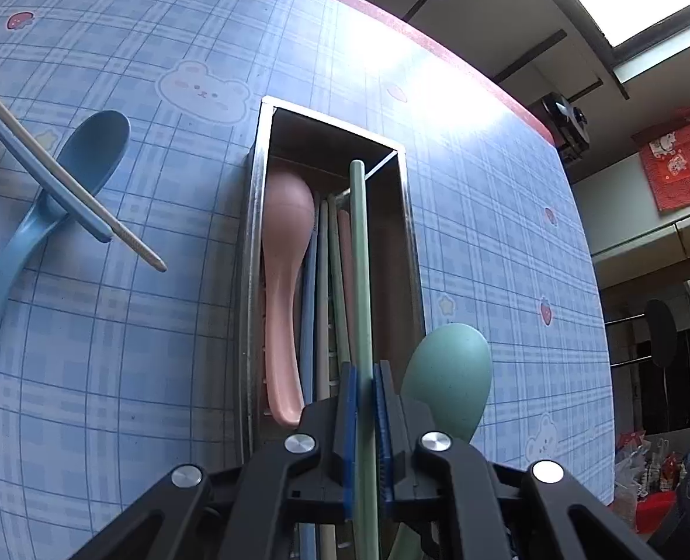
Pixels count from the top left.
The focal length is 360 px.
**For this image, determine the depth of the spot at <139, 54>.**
182mm

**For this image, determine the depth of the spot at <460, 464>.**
69mm

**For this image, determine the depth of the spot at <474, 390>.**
124mm

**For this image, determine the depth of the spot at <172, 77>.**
192mm

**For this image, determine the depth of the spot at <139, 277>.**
155mm

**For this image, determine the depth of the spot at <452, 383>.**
125mm

